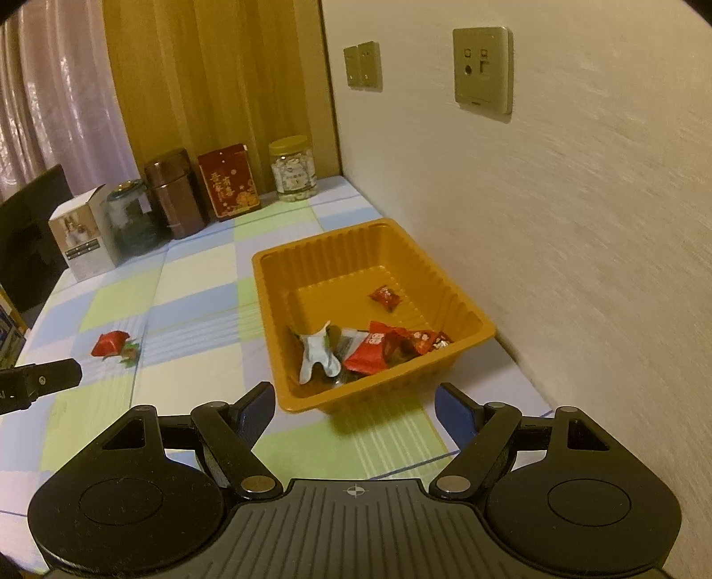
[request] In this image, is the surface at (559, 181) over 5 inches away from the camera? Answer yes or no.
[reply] yes
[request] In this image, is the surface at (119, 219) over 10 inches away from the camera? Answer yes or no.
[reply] yes
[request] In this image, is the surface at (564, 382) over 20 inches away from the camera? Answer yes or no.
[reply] no
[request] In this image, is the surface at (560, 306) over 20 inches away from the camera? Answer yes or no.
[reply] no
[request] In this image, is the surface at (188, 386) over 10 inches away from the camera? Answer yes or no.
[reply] yes
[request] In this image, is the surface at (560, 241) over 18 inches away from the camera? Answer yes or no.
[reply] no
